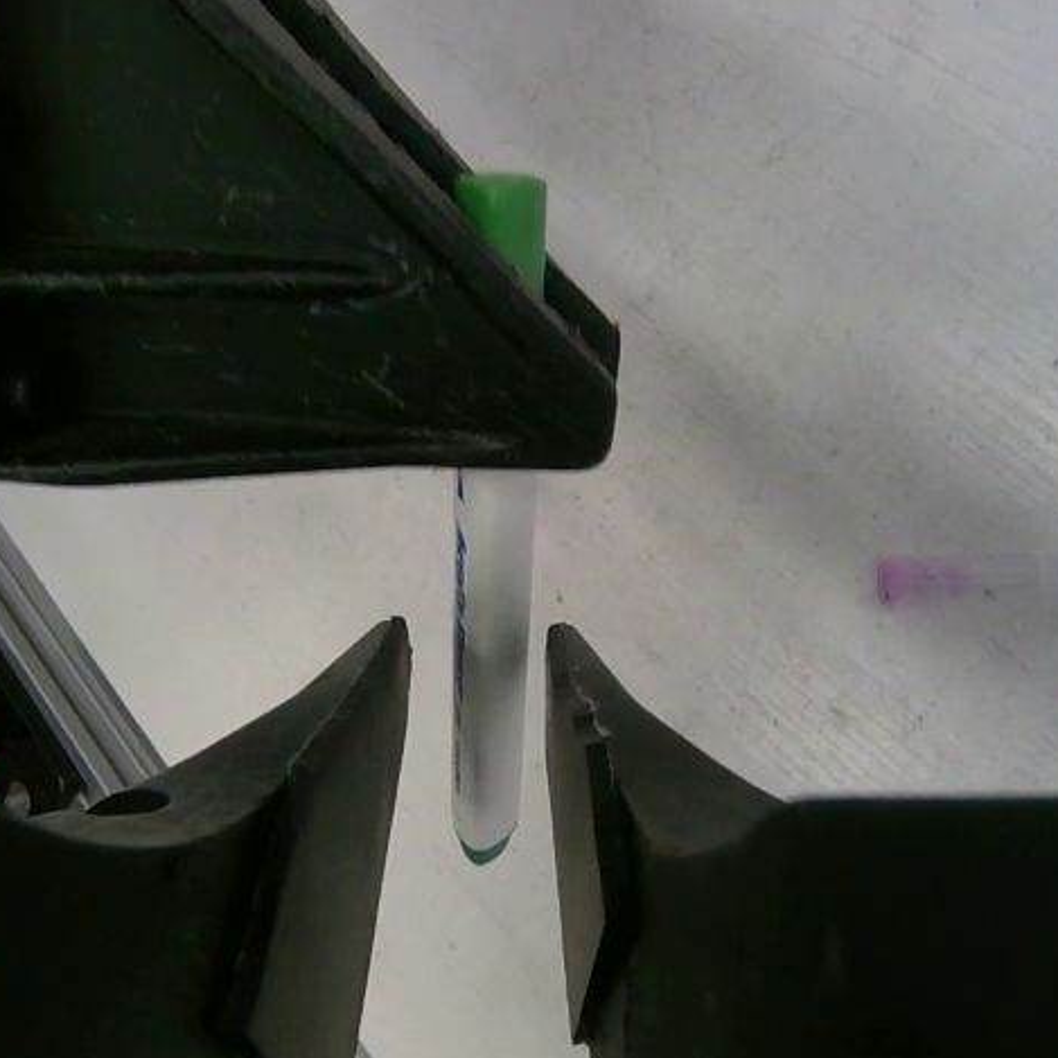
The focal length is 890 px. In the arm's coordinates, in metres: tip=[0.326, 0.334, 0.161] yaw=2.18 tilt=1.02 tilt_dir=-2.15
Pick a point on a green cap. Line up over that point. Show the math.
Green cap: pixel (506, 217)
Where the gripper would land: (475, 644)
Gap right in the picture: about 0.024 m
Gap up in the picture: about 0.059 m
Picture right, in the arm's axes = (cos(yaw), sin(yaw)) = (cos(2.18), sin(2.18)) = (-0.572, 0.820)
Picture up, in the arm's axes = (-sin(yaw), cos(yaw)) = (-0.820, -0.572)
Move = gap right * picture right + gap up * picture up = 0.024 * (-0.572, 0.820) + 0.059 * (-0.820, -0.572) = (-0.062, -0.014) m
New position = tip + move = (0.326, 0.334) + (-0.062, -0.014) = (0.264, 0.320) m
Distance to move = sqrt((-0.062)^2 + (-0.014)^2) = 0.064 m
Lined up already (within 0.02 m)? 0.064 >= 0.02, so no
